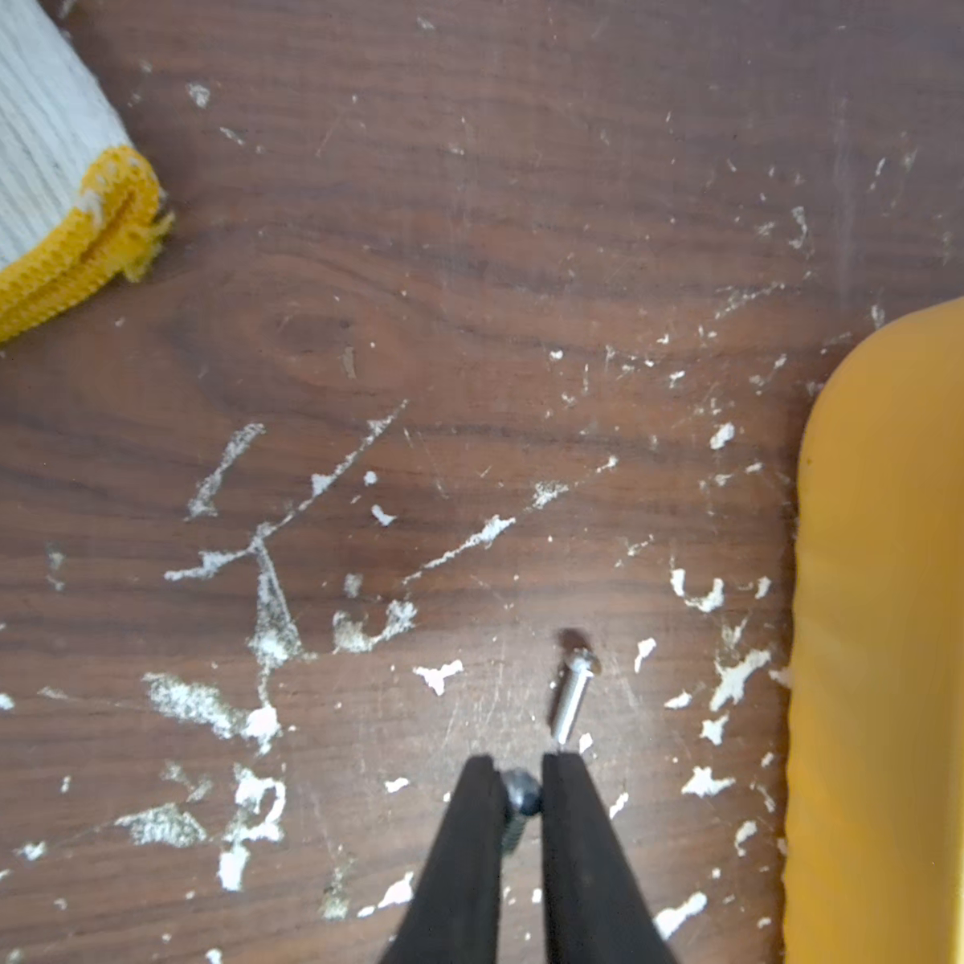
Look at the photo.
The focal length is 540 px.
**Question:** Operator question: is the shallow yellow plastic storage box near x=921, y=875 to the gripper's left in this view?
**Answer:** No

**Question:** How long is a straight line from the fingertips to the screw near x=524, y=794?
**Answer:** 0.006 m

